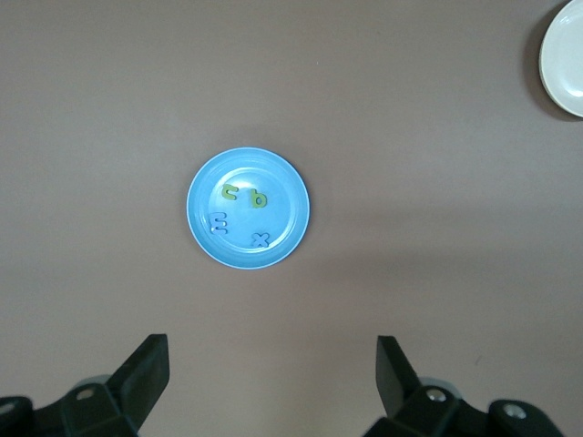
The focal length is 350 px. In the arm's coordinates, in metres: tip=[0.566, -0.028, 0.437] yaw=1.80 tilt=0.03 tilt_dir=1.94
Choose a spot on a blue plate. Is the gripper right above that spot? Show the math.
Blue plate: pixel (248, 202)
Where the gripper would land: (280, 238)
Offset right in the picture ≈ -0.053 m
Offset up in the picture ≈ 0.061 m
Picture right, in the arm's axes = (cos(yaw), sin(yaw)) = (cos(1.80), sin(1.80)) = (-0.227, 0.974)
Picture up, in the arm's axes = (-sin(yaw), cos(yaw)) = (-0.974, -0.227)
Move = offset right × picture right + offset up × picture up = -0.053 × (-0.227, 0.974) + 0.061 × (-0.974, -0.227) = (-0.047, -0.065) m
Target = tip + move = (0.566, -0.028) + (-0.047, -0.065) = (0.519, -0.093) m
Distance to move = √((-0.047)² + (-0.065)²) = 0.080 m
Lined up (within 0.02 m)? 0.080 ≥ 0.02, so no
